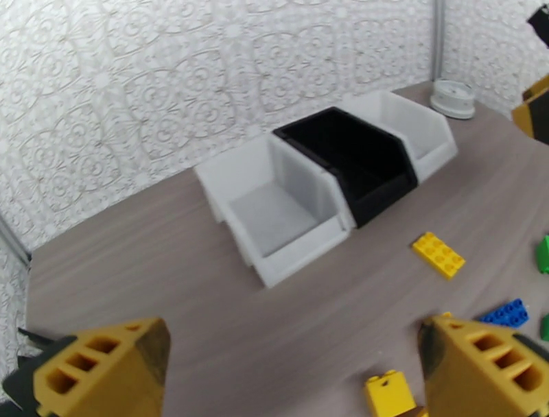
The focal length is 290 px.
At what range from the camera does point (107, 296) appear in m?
0.312

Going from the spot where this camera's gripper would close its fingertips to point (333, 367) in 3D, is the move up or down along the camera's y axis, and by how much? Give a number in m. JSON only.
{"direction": "down", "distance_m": 0.111}

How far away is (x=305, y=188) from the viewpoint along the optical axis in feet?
1.196

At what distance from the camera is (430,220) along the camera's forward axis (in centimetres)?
34.7

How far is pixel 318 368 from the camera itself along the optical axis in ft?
0.766

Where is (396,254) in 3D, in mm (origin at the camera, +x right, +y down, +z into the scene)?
(129, 66, 318)

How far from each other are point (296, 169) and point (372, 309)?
0.195 metres

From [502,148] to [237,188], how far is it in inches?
20.39

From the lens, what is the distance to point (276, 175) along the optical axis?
0.428 m

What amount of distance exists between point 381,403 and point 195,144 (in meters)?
0.509

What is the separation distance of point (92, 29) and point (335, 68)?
19.82 inches

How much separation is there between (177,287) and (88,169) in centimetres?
30.6

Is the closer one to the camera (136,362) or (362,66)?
(136,362)

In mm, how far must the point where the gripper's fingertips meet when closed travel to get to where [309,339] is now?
192

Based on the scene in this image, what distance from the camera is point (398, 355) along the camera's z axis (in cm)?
23.0

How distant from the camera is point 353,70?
606 millimetres

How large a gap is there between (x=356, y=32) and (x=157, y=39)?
1.391 ft

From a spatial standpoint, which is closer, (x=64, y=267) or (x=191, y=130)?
(x=64, y=267)

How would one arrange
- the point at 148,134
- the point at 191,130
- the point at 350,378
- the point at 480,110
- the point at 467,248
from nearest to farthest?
the point at 350,378 → the point at 467,248 → the point at 148,134 → the point at 191,130 → the point at 480,110

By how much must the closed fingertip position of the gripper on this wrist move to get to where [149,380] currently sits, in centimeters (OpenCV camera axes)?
(-4.9, 1.2, -1.9)

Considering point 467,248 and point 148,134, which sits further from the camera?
point 148,134

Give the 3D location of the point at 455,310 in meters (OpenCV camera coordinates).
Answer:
(0.180, 0.120, 0.250)

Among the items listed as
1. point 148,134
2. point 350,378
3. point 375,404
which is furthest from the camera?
point 148,134

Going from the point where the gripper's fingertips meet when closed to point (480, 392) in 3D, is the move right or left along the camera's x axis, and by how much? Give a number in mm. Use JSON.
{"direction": "right", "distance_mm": 48}

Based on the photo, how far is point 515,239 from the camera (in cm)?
29.4

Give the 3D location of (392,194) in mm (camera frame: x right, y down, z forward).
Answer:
(130, -6, 344)

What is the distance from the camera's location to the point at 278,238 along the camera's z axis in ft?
1.176
